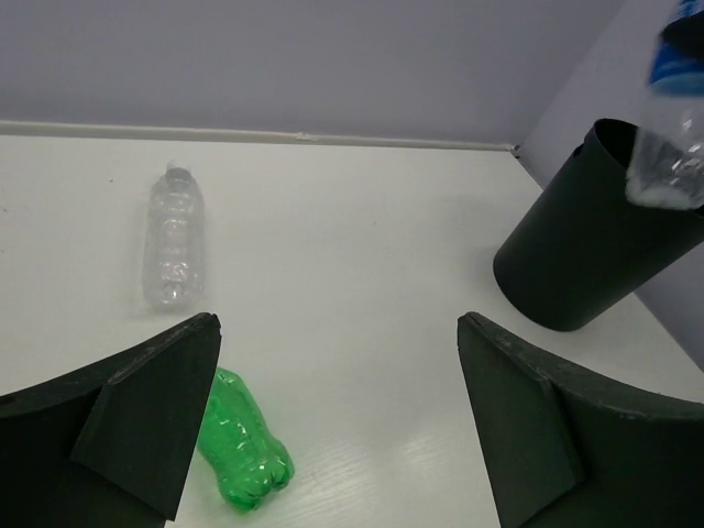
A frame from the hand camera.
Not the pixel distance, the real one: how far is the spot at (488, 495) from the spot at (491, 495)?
0.1 in
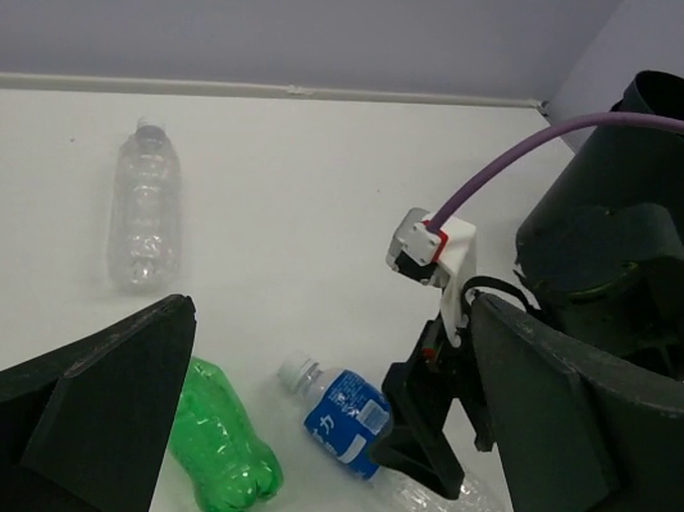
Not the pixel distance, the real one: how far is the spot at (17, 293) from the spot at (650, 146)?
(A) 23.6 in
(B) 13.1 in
(A) 23.6 in
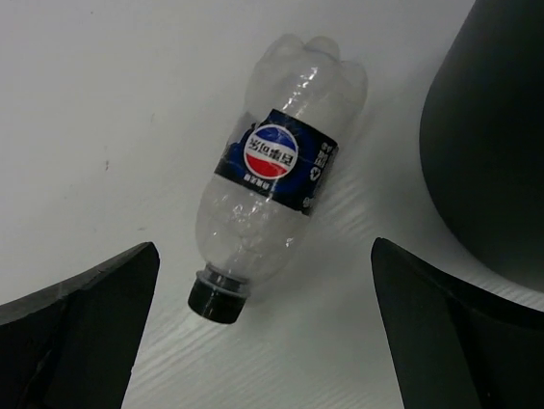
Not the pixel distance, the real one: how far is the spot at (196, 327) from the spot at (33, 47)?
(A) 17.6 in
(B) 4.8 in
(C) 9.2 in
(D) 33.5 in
(C) 9.2 in
